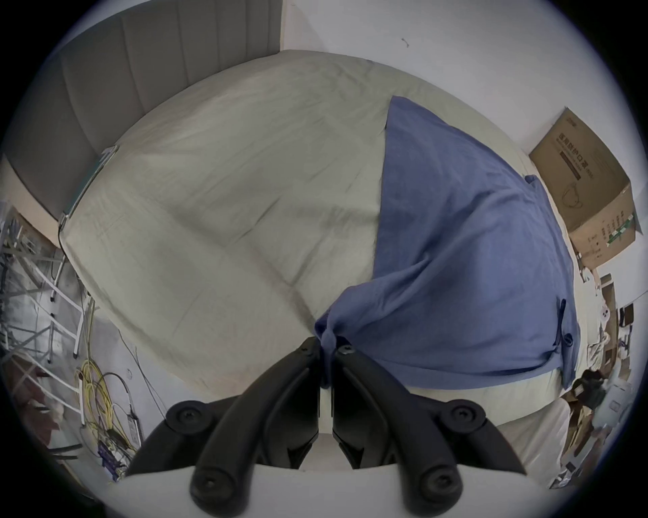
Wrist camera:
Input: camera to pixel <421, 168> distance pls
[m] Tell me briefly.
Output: About 0.206m.
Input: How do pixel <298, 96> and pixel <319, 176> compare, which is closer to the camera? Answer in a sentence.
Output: Pretty sure it's pixel <319, 176>.
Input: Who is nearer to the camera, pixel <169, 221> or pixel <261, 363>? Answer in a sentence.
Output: Pixel <261, 363> is closer to the camera.
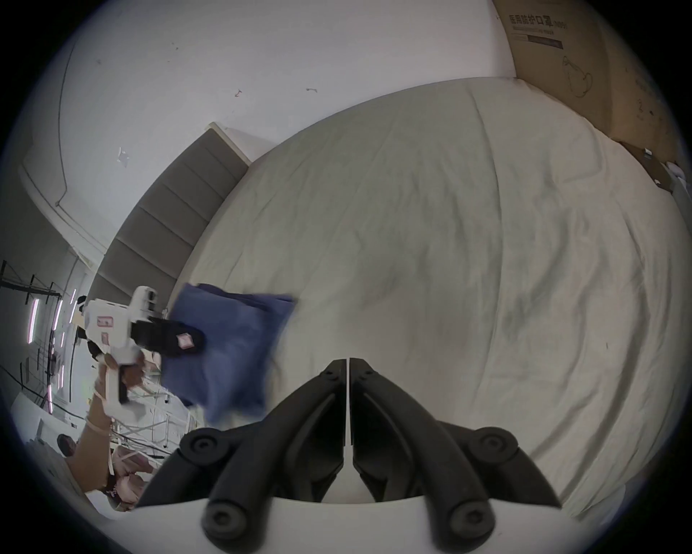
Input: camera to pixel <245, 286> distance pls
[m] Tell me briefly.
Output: About 0.350m.
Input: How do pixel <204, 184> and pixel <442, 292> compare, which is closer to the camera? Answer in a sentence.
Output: Pretty sure it's pixel <442, 292>.
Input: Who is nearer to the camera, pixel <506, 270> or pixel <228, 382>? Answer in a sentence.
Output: Pixel <506, 270> is closer to the camera.
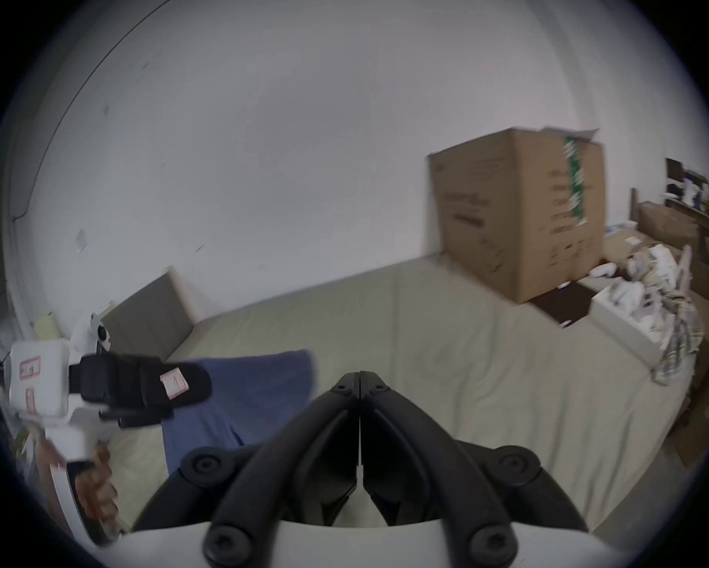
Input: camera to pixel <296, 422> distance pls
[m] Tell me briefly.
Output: About 0.066m.
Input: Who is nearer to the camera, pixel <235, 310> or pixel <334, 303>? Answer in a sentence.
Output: Pixel <334, 303> is closer to the camera.
